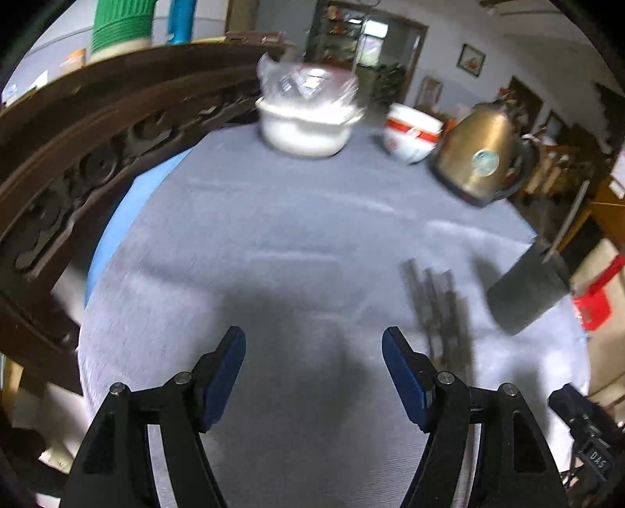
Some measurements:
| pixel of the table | (274, 218) |
